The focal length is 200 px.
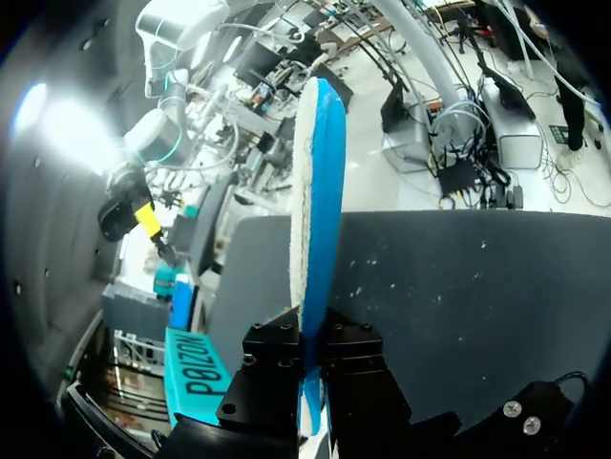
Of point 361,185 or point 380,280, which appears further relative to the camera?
point 361,185

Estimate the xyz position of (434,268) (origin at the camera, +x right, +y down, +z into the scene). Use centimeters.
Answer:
(11.9, 3.2, 16.7)

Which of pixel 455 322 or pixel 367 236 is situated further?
pixel 367 236

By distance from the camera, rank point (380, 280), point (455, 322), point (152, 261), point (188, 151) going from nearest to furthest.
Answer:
point (455, 322) < point (380, 280) < point (188, 151) < point (152, 261)

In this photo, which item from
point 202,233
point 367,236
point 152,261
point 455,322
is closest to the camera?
point 455,322

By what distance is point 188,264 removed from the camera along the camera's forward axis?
1.640 metres

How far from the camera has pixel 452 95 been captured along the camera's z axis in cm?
51.8

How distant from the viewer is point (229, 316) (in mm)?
480

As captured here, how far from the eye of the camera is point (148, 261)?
3.986m

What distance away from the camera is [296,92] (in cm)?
164.1

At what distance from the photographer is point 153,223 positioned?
0.188m

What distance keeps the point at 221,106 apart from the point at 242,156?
163.7cm

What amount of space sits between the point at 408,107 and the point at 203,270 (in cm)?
146.8

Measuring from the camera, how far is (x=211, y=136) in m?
3.128

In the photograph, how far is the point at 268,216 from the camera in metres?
0.486

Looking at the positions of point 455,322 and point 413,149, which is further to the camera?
point 413,149

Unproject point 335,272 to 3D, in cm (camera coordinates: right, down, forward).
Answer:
(3.2, 4.9, 26.3)

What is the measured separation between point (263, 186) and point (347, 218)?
8.495ft

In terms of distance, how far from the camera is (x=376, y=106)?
4.901ft

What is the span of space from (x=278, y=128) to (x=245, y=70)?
81.5 centimetres

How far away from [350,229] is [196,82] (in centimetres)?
592.3

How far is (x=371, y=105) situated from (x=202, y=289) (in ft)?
6.757

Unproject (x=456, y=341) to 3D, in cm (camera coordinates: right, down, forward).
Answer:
(12.7, 9.3, 12.4)
